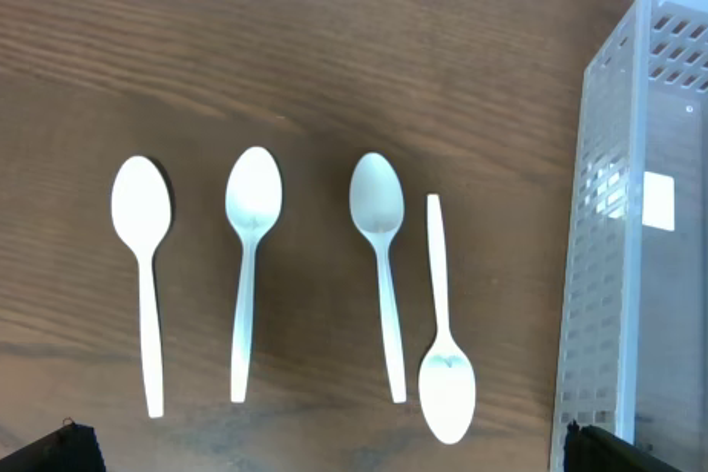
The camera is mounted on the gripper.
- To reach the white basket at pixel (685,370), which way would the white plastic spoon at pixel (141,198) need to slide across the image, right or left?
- right
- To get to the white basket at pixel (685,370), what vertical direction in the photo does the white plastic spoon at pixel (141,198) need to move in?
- down
